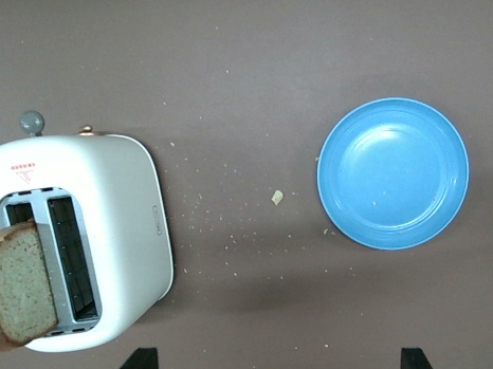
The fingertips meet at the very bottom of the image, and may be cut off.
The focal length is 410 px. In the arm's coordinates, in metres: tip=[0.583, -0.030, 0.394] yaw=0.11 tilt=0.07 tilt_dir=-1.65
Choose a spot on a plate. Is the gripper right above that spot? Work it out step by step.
Plate: at (394, 159)
Where the gripper would land: (303, 201)
Error right in the picture ≈ 0.121 m
Error up in the picture ≈ 0.056 m
Picture right, in the arm's axes = (cos(yaw), sin(yaw)) = (cos(0.11), sin(0.11)) = (0.994, 0.110)
Picture up, in the arm's axes = (-sin(yaw), cos(yaw)) = (-0.110, 0.994)
Move = error right × picture right + error up × picture up = 0.121 × (0.994, 0.110) + 0.056 × (-0.110, 0.994) = (0.114, 0.069) m
Target = tip + move = (0.583, -0.030) + (0.114, 0.069) = (0.697, 0.039) m
Length of the move = √(0.114² + 0.069²) = 0.133 m
Lined up (within 0.02 m)? 0.133 ≥ 0.02, so no
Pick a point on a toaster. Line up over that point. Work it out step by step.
Toaster: at (88, 186)
Where the gripper would land: (303, 201)
Error right in the picture ≈ -0.206 m
Error up in the picture ≈ 0.043 m
Picture right, in the arm's axes = (cos(yaw), sin(yaw)) = (cos(0.11), sin(0.11)) = (0.994, 0.110)
Picture up, in the arm's axes = (-sin(yaw), cos(yaw)) = (-0.110, 0.994)
Move = error right × picture right + error up × picture up = -0.206 × (0.994, 0.110) + 0.043 × (-0.110, 0.994) = (-0.209, 0.020) m
Target = tip + move = (0.583, -0.030) + (-0.209, 0.020) = (0.374, -0.010) m
Length of the move = √((-0.209)² + 0.020²) = 0.210 m
Lined up already (within 0.02 m)? 0.210 ≥ 0.02, so no
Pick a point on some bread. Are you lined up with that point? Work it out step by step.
Bread: at (8, 291)
Where the gripper would land: (303, 201)
Error right in the picture ≈ -0.257 m
Error up in the picture ≈ -0.043 m
Picture right, in the arm's axes = (cos(yaw), sin(yaw)) = (cos(0.11), sin(0.11)) = (0.994, 0.110)
Picture up, in the arm's axes = (-sin(yaw), cos(yaw)) = (-0.110, 0.994)
Move = error right × picture right + error up × picture up = -0.257 × (0.994, 0.110) + (-0.043) × (-0.110, 0.994) = (-0.251, -0.071) m
Target = tip + move = (0.583, -0.030) + (-0.251, -0.071) = (0.332, -0.101) m
Length of the move = √((-0.251)² + (-0.071)²) = 0.261 m
Lined up (within 0.02 m)? 0.261 ≥ 0.02, so no
